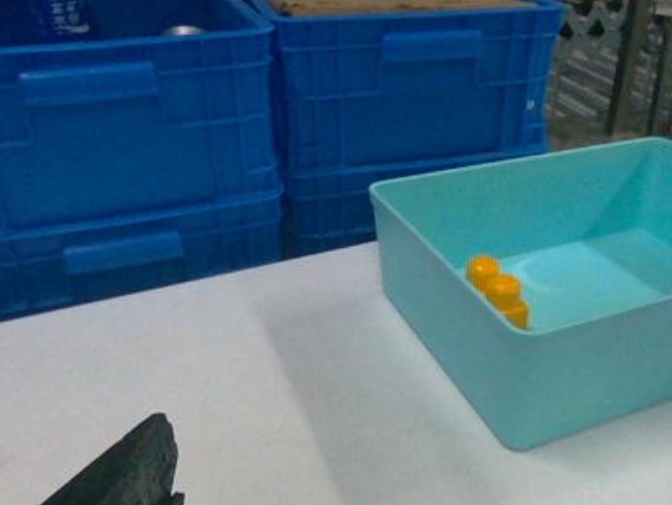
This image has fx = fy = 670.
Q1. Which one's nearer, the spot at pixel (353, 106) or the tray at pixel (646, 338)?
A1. The tray at pixel (646, 338)

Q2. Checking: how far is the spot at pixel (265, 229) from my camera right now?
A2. 68.3cm

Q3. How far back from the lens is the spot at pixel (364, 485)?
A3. 39.8cm

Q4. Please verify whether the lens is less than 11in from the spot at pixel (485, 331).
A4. No

